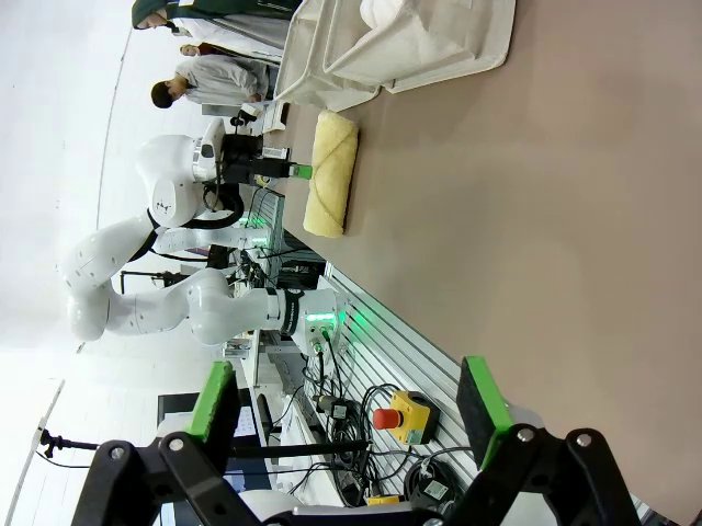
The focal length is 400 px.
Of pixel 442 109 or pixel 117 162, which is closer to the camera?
pixel 442 109

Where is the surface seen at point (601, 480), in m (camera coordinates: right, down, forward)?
(0.061, 0.051, 0.075)

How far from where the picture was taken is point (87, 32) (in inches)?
157.13

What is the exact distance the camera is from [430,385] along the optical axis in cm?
68.8

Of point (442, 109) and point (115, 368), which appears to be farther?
point (115, 368)

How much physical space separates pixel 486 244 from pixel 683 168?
0.702ft

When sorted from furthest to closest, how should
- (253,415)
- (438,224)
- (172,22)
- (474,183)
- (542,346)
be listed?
(172,22), (253,415), (438,224), (474,183), (542,346)

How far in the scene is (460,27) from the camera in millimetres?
339

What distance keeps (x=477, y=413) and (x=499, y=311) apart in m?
0.27

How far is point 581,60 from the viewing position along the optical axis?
273 millimetres

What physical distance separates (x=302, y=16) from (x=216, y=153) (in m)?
0.41

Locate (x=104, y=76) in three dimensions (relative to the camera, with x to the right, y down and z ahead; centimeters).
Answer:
(-340.5, -269.7, 430.1)

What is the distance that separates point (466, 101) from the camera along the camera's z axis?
42.3 cm

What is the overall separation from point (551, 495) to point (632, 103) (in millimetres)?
286

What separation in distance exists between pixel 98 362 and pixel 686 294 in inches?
210.68

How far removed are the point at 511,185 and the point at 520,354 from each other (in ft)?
0.52

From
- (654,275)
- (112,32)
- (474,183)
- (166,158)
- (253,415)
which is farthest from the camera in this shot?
(112,32)

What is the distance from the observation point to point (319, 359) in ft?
3.48

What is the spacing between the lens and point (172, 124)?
486.0cm

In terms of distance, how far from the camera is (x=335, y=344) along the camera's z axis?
3.469ft

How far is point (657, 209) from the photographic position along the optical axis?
21.9 cm

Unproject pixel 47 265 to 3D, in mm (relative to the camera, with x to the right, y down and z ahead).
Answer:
(-4208, -81, 4410)

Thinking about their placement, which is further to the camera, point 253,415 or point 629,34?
point 253,415
